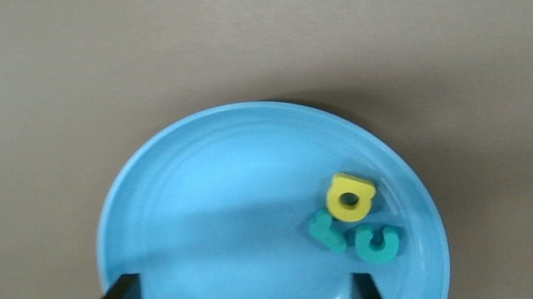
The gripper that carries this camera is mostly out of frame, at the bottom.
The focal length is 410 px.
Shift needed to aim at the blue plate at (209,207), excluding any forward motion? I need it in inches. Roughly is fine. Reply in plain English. You'd go 1 inch to the left and 0 inches up.
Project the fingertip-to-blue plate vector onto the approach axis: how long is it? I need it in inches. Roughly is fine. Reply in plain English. About 3 inches along the axis.
